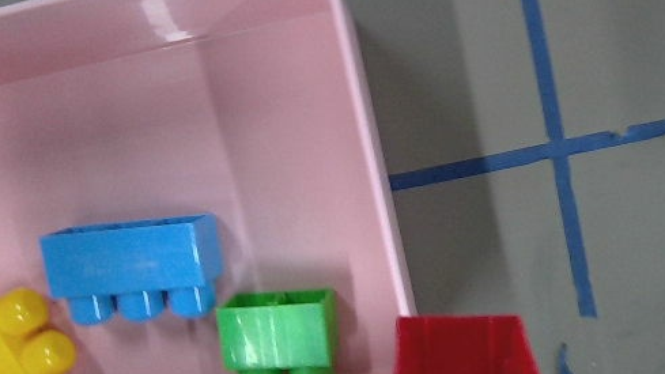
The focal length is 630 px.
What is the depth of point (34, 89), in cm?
38.8
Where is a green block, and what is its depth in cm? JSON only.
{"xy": [271, 332], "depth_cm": 36.3}
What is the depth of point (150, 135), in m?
0.387
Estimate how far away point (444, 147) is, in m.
0.379
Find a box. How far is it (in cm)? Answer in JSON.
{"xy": [196, 87], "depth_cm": 38.2}
